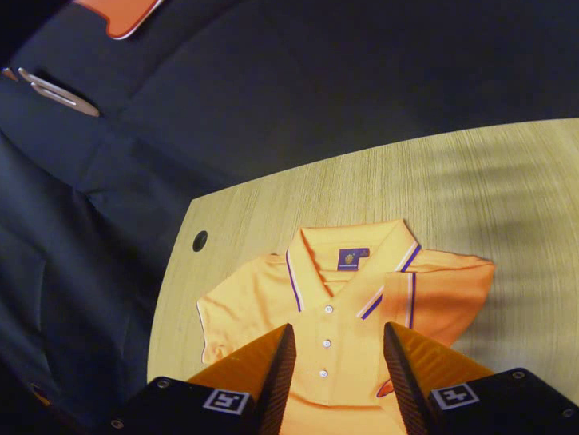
Need the camera-distance difference: the surface at (279, 299) minus the counter located at (536, 190). Round it.
Roughly 13 centimeters
Say how much deeper the orange shirt located at (328, 310) sits than the surface at (380, 65). Round it.
Roughly 5 centimeters
From the camera, how far is the surface at (404, 355)? Round it.
Roughly 10 centimeters
Find the distance between the surface at (242, 217) and the camera. Round it.
Roughly 47 centimeters
Give me the depth of the surface at (231, 157). Round it.
Roughly 45 centimeters
what is distance of the surface at (187, 109) to the camera
Round it.
Roughly 33 centimeters
What's the distance to the surface at (264, 399) from the camera position? Round it.
Roughly 7 centimeters
Can you estimate how far the orange shirt located at (328, 310) is from the surface at (404, 355)? Round it.
Roughly 18 centimeters
